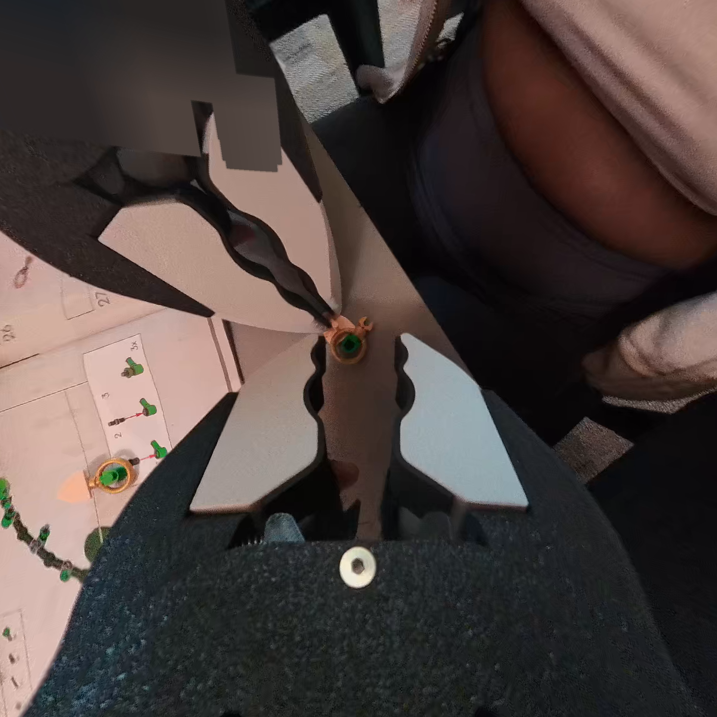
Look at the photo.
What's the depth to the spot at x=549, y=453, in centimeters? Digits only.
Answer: 7.3
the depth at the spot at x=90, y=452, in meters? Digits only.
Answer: 0.171
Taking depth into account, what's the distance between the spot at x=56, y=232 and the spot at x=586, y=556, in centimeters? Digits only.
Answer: 15.0
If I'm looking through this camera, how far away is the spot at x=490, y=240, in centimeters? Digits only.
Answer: 23.8
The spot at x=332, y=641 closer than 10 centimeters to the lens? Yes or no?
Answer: yes
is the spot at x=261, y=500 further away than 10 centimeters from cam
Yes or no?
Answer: no
